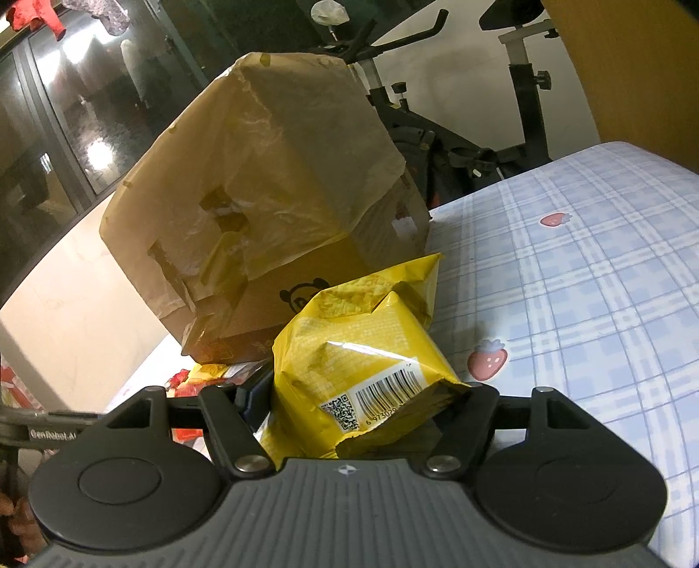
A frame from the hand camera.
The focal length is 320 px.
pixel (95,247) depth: 1001 millimetres.
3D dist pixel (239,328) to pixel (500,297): 229 millimetres.
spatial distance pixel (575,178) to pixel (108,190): 1541 millimetres.
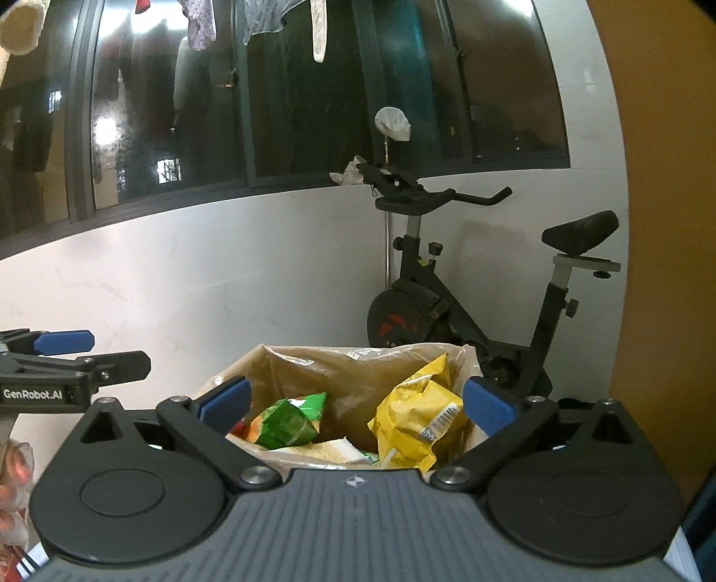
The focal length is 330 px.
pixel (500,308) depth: 1349 millimetres.
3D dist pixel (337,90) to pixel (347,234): 863 millimetres.
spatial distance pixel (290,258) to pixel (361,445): 1037 millimetres.
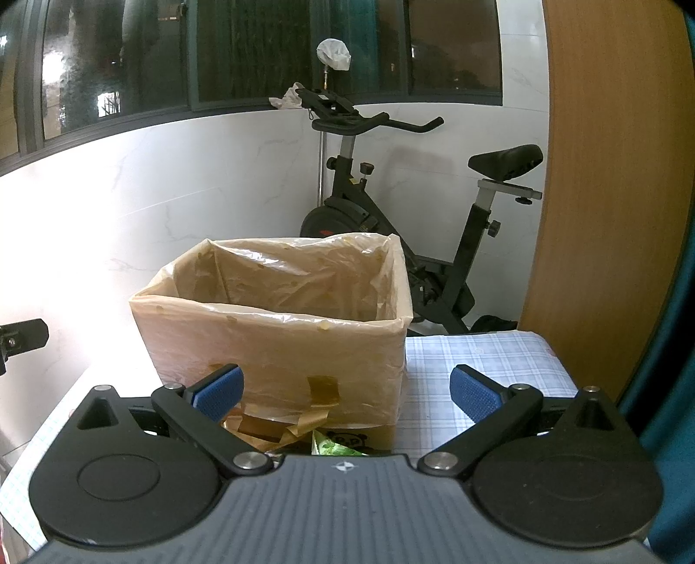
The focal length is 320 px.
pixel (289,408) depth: 334 millimetres.
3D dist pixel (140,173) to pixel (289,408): 1145 millimetres.
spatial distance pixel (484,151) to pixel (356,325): 1172 millimetres.
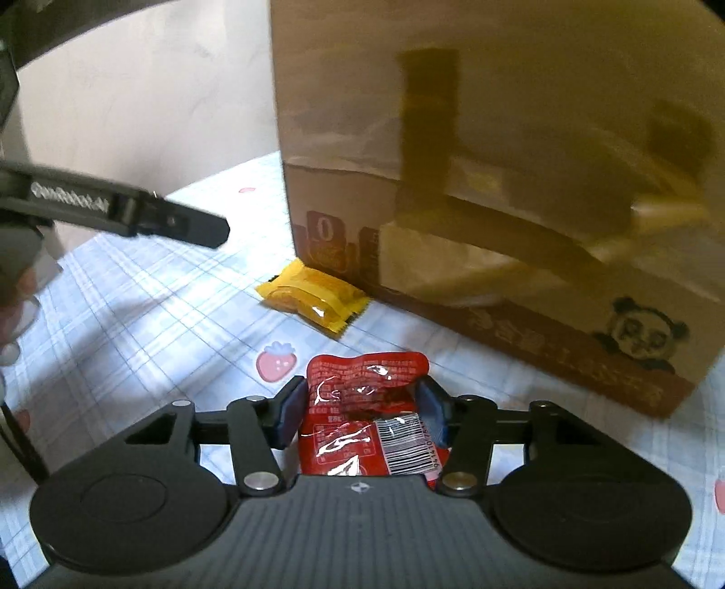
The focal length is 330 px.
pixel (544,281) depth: 152 millimetres.
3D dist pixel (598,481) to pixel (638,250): 115 millimetres.
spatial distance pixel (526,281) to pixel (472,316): 44 millimetres.
